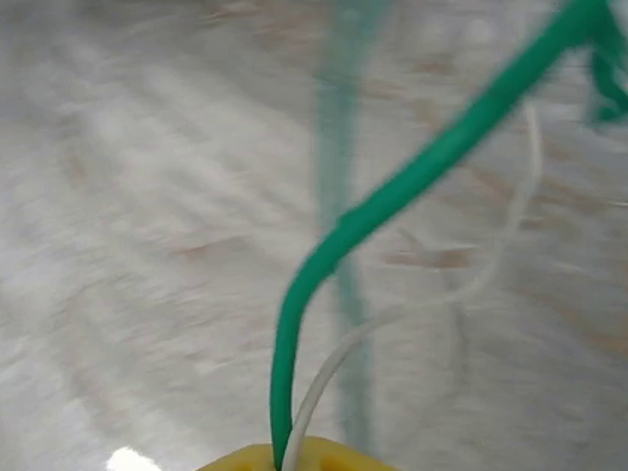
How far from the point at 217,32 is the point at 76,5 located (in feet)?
0.231

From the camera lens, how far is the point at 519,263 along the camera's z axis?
0.536ft

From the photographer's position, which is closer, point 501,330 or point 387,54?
point 501,330

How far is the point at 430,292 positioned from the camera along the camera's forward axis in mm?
168

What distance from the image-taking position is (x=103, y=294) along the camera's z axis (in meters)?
0.201

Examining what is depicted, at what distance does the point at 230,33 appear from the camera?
209 mm

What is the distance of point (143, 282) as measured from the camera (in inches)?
7.76

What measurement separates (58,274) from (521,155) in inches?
6.38

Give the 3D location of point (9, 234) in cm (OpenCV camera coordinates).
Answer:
(-11.9, 0.0, 22.0)

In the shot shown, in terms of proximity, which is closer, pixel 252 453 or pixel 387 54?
pixel 252 453

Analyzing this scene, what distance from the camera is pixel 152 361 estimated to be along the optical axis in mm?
190

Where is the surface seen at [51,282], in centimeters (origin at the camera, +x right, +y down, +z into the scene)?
(-9.7, 1.7, 20.9)

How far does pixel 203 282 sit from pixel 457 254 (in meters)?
0.081

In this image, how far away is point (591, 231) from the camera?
0.525 feet

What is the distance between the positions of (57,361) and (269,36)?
0.137 metres

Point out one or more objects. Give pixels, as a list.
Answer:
- green cable [288, 324]

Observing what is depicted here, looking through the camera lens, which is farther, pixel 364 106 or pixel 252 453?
pixel 364 106

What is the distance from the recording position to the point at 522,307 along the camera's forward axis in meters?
0.161
